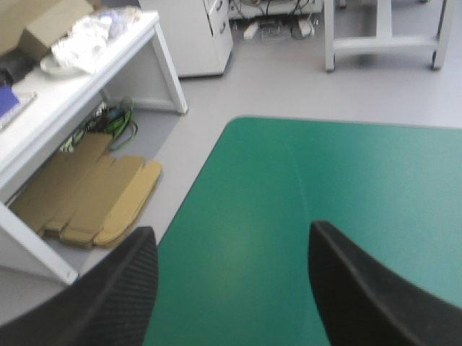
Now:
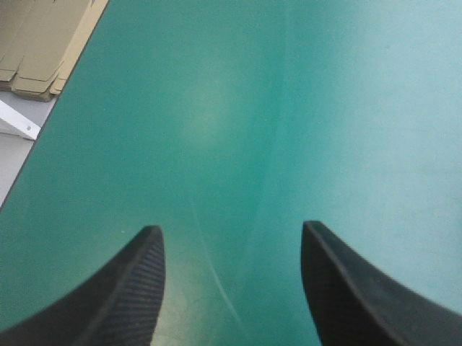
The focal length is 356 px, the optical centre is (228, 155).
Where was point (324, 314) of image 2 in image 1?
on the gripper
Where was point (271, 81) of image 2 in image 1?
[298, 286]
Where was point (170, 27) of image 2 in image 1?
[223, 234]
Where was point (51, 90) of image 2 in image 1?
[95, 240]
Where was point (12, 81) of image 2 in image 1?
[62, 230]
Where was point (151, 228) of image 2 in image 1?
on the gripper
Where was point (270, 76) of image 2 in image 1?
[297, 281]
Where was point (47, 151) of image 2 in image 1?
hidden
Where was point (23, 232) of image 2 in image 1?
out of view
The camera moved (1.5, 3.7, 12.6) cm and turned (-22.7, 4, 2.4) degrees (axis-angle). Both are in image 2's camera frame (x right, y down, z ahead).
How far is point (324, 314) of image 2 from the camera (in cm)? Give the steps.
Same point in image 1: it moves with the camera, so can't triangulate
Estimated depth ≈ 9.7 cm
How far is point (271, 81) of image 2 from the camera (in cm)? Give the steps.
Same point in image 1: (298, 286)
Lens distortion: small
With the camera's turn undone = (298, 286) rotated by (22.7, -4, -2.4) degrees = (271, 137)
Parallax in y = 137 - 81 = 56 px
Pixels from centre = 137 - 155 = -18 px
Depth = (focal length · move down - pixels from centre · move ahead) / parallax = (356 · 3.7 - (-18) · 12.6) / 56 = (1317.2 - (-226.8)) / 56 = 1544 / 56 = 27.6 cm
